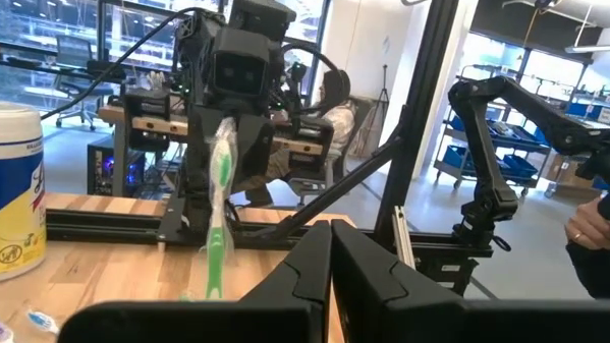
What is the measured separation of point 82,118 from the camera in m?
3.738

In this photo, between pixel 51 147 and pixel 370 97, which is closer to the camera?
pixel 51 147

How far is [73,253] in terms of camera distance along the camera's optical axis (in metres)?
0.484

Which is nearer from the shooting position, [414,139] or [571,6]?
[414,139]

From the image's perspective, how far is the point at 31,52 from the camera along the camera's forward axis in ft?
11.325

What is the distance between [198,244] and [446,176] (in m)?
5.129

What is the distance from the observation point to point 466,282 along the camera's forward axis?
0.735 m

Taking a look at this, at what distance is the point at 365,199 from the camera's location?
145.13 inches

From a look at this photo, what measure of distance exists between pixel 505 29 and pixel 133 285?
6010 mm

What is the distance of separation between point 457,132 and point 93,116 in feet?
15.386

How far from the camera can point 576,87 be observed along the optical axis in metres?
5.098

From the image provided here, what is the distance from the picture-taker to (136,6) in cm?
371.0

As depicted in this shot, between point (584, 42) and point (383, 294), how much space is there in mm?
6785

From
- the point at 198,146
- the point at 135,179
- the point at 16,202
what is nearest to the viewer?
the point at 198,146

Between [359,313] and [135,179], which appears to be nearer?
[359,313]

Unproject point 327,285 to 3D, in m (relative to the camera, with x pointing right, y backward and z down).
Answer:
(0.005, -0.070, 0.024)

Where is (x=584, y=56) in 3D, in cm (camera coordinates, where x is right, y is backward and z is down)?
(428.0, -505.7, -176.4)

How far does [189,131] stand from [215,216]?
3.51 inches

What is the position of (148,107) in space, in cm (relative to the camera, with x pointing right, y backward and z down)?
(-13.8, -29.0, -5.7)

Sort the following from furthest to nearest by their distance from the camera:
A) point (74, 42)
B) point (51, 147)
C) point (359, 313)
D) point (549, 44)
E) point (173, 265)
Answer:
point (549, 44) > point (74, 42) > point (51, 147) > point (173, 265) > point (359, 313)

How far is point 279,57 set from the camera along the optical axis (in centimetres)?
29.6

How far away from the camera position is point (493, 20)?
16.133 ft

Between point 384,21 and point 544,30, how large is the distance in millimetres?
2619
